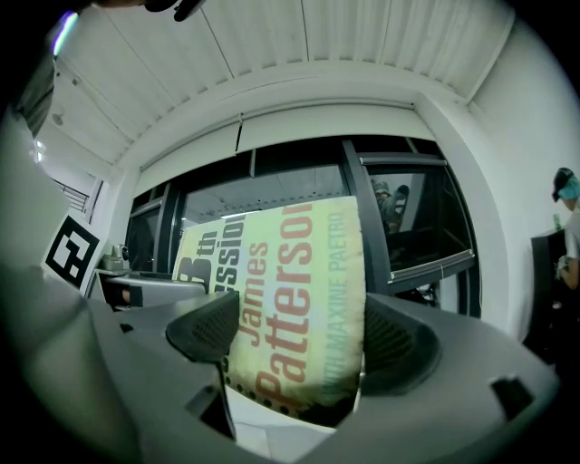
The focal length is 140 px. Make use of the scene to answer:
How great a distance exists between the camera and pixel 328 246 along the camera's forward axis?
8.6cm

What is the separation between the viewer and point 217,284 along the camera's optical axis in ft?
0.347

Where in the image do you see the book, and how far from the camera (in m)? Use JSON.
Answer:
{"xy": [291, 308], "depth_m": 0.080}

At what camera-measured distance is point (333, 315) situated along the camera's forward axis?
0.225 ft

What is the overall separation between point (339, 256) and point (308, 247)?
2.1 centimetres

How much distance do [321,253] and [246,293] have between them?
0.065 meters

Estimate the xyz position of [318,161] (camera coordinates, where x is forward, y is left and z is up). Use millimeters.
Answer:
(1138, -200, 599)

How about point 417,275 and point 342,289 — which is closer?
point 342,289

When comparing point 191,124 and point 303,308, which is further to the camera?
point 191,124

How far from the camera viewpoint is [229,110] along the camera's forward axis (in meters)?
0.947

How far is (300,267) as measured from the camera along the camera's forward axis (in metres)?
0.088

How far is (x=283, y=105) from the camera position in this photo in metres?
0.955

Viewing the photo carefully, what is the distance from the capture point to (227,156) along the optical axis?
3.051 feet

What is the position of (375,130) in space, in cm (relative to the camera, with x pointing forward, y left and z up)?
(80.0, -59.0, 72.8)

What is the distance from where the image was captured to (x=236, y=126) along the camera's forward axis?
3.339ft

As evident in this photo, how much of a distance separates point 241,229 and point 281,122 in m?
1.183

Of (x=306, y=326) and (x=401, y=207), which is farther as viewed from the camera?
(x=401, y=207)

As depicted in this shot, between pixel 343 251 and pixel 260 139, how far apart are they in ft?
3.682
